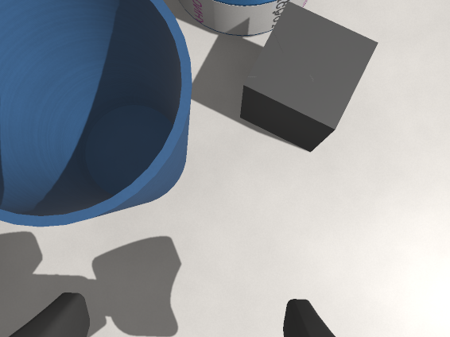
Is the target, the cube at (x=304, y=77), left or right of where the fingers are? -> right
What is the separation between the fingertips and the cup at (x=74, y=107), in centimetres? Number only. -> 11.6
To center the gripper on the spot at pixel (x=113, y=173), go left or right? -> left
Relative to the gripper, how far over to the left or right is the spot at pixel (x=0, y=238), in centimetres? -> 11.1 to the left
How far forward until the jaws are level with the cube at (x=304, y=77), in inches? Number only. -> 3.1
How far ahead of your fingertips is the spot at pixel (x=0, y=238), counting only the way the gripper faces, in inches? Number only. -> 2.8
